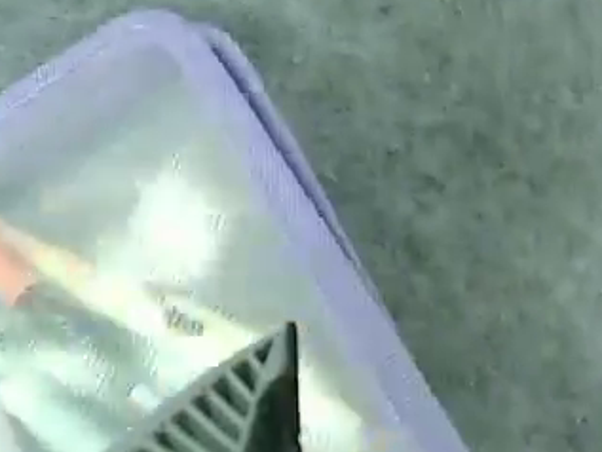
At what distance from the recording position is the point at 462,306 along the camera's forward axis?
300 millimetres

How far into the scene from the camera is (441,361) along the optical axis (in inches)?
11.64

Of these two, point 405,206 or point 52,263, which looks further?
point 405,206

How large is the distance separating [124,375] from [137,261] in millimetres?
32

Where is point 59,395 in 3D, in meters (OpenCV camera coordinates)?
(-0.066, 0.047, 0.244)

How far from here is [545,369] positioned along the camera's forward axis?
303 mm

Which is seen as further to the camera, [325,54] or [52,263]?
[325,54]

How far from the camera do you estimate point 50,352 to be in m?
0.248

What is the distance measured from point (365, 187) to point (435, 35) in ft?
0.207

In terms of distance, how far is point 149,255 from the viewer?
0.807 ft

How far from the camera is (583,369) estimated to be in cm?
30.6

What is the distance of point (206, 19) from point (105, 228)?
0.279 ft

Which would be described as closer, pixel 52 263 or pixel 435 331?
pixel 52 263

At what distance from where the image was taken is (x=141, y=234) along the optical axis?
0.815 ft

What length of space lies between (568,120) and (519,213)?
42 millimetres

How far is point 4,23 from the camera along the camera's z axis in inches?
10.97

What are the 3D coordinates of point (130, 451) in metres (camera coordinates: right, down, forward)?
(-0.020, 0.026, 0.103)

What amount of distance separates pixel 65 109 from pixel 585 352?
0.647 ft

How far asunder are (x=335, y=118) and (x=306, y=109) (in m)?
0.011

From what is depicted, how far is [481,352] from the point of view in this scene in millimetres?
299

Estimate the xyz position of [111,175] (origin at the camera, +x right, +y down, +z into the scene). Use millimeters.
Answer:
(-55, -15, 256)
